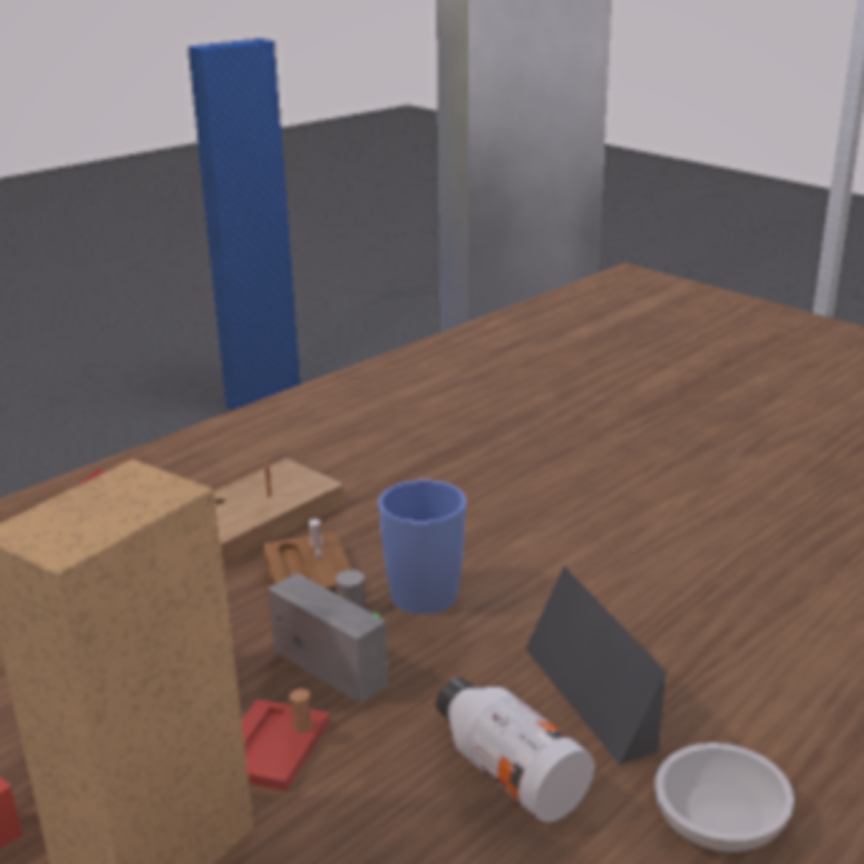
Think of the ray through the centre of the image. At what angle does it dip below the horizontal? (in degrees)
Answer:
26
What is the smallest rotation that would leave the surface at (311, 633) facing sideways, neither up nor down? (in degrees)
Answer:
2
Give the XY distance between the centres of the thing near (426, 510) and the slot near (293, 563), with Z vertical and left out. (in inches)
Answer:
5
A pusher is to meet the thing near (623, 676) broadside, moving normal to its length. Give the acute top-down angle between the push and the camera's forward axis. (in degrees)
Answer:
68
